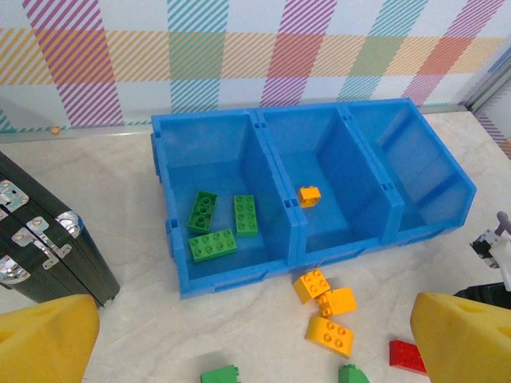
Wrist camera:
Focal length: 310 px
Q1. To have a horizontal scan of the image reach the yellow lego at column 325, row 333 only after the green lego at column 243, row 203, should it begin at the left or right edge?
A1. left

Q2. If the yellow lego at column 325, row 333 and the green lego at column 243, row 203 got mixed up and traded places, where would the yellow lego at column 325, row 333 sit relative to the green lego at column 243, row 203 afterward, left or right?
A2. left

